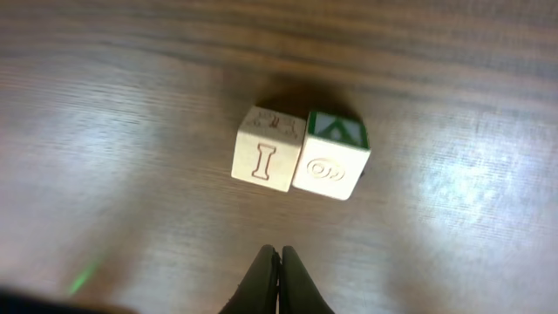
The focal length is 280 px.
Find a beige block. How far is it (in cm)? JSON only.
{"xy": [270, 136], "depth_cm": 13.2}
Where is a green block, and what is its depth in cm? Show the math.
Position in the image: (332, 127)
Edge pixels: (308, 122), (367, 136)
Size in the image = √((367 − 308)² + (136 − 122)²) = 61 px
Actual size ≈ 2.9 cm
Distance from the camera = focal length × actual size ÷ size in the image = 280 × 2.9 ÷ 61 = 13.3 cm
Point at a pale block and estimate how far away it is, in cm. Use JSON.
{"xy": [336, 148], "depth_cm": 12.7}
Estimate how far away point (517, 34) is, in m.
0.12
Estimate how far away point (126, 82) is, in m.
0.16
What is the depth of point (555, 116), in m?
0.13
